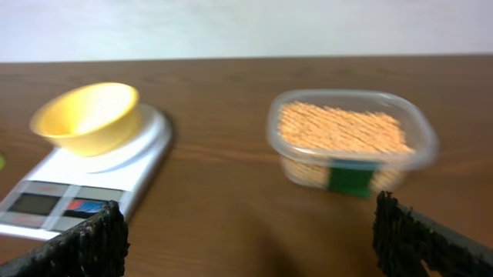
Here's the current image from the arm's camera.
Prompt: If I poke the white scale at 62,192 on its right side, will it slide toward the centre of the photo?
Response: no

Prompt: If only the left half of the picture were blacked out, would the white scale at 62,192 be mostly blacked out too?
Response: yes

